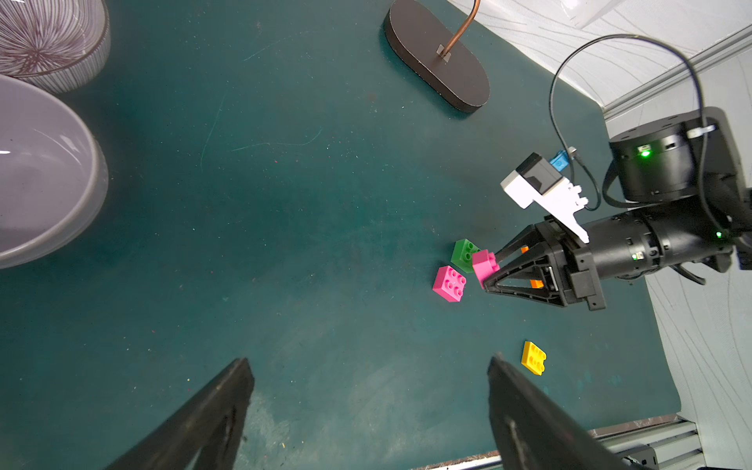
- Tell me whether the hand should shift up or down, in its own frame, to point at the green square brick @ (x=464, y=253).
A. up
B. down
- B
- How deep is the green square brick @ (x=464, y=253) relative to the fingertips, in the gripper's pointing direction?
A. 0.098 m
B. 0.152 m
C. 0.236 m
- C
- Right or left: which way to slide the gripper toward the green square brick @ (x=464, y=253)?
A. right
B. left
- A
